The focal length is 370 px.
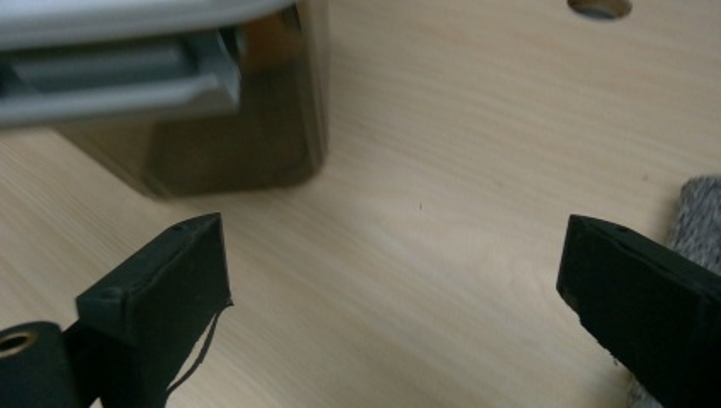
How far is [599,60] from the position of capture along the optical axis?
10.56 inches

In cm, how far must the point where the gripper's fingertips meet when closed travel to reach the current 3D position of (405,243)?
9.1

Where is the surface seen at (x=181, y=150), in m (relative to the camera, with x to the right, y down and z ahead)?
(-0.089, -0.026, 0.183)

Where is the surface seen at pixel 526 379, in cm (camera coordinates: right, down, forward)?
(7.3, 7.8, 16.2)

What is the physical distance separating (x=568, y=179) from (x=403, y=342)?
5.34 inches

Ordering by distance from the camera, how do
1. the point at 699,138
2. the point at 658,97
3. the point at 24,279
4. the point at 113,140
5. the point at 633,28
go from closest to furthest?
the point at 113,140 < the point at 24,279 < the point at 699,138 < the point at 658,97 < the point at 633,28

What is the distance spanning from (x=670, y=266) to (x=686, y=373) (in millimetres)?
18

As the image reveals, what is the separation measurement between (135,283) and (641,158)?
0.263 metres

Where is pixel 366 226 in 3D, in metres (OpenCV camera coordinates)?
(0.004, 0.013, 0.208)

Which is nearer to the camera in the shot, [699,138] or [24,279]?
[24,279]

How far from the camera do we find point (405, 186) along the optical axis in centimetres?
22.0

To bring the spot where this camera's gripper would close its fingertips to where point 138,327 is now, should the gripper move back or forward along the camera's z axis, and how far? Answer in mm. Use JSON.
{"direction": "back", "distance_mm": 54}

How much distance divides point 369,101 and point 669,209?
0.189 m

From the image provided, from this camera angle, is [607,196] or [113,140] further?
[607,196]

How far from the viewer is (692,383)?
6.0cm

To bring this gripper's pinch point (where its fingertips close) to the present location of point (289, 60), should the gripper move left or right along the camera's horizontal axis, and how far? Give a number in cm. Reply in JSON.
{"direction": "left", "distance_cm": 3.7}

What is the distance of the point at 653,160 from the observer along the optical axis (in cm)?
21.8

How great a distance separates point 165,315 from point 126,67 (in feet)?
0.290

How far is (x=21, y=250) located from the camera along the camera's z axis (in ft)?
0.706

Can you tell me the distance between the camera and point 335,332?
0.584ft

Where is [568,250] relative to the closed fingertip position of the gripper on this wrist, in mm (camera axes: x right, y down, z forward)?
(41, 5, -25)

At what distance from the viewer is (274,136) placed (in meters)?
0.185

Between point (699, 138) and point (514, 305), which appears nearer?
point (514, 305)

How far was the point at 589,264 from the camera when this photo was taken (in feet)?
0.265

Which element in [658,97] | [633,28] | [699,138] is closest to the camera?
[699,138]

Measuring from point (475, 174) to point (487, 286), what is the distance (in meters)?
0.070

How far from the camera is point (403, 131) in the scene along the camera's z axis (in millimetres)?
243
